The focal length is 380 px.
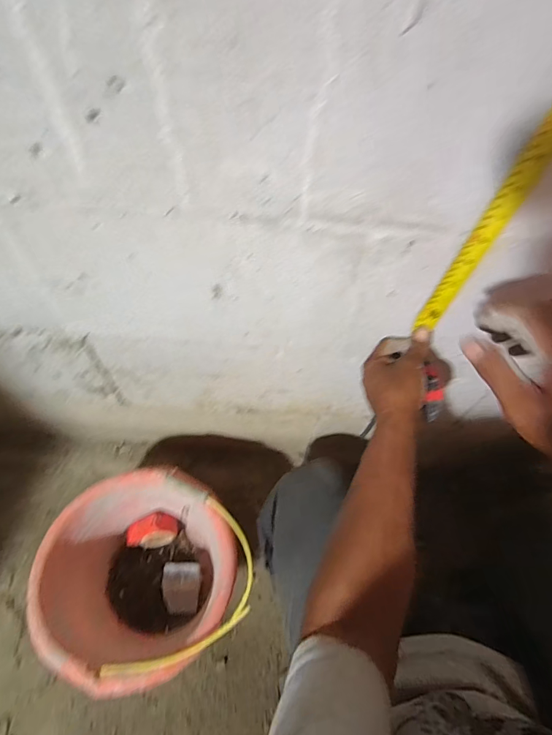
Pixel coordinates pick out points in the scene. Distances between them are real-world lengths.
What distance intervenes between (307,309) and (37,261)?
29.9 centimetres

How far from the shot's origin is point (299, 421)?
2.267 feet

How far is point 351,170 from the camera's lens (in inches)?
11.60

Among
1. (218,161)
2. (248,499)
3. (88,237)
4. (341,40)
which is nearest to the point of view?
(341,40)

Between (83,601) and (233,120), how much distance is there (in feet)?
2.242

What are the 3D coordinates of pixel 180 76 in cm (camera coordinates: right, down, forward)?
(-6.3, -19.3, 24.9)

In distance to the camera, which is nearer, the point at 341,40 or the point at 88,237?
the point at 341,40

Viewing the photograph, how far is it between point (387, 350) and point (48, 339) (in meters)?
0.456

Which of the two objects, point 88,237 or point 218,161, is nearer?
point 218,161

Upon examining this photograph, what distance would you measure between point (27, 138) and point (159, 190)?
100 millimetres

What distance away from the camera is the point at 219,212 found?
335 mm

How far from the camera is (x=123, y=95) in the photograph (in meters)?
0.259

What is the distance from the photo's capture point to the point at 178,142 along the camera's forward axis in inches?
11.21

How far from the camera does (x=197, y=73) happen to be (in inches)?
9.69

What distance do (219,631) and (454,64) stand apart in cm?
62.5

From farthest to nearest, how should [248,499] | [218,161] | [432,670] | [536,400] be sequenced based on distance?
[248,499], [432,670], [218,161], [536,400]

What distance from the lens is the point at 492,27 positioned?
0.216 meters

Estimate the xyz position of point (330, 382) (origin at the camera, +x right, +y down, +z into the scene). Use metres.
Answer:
(0.083, 0.023, 0.574)

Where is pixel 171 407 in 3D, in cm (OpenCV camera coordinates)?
(-19.3, 7.4, 69.3)

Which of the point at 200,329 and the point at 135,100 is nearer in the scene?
the point at 135,100

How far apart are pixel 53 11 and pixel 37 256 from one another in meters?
0.229

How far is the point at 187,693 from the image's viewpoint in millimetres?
635

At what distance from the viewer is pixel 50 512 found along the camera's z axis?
2.529 ft
